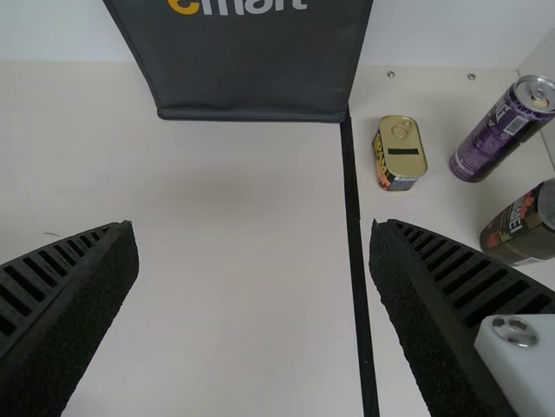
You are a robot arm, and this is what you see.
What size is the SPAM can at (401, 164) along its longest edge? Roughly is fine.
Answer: 4 inches
